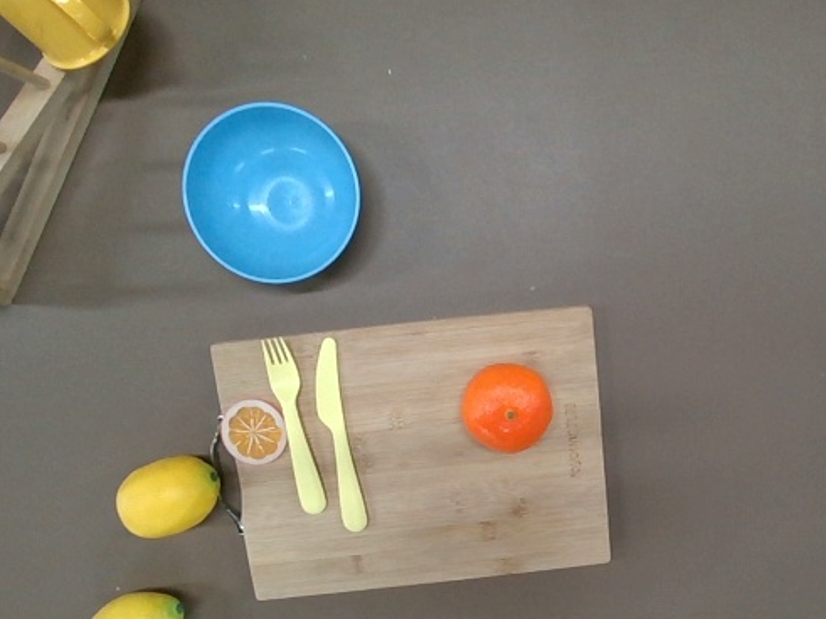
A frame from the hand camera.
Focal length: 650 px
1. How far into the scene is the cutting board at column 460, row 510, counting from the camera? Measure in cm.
~59.1 cm
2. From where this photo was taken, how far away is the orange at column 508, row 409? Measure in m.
~0.520 m
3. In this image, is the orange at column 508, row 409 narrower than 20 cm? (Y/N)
Y
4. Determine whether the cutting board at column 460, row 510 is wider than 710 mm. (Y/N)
N
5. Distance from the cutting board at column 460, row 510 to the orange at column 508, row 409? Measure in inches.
~4.9 in
